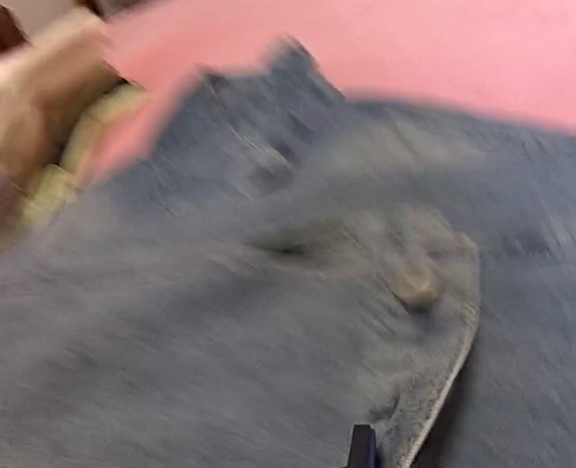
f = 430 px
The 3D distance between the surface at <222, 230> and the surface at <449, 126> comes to 5.6 in.
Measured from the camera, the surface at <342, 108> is 10.6 in away.
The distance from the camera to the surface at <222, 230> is 8.8 in.
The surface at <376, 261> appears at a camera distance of 7.0 in.
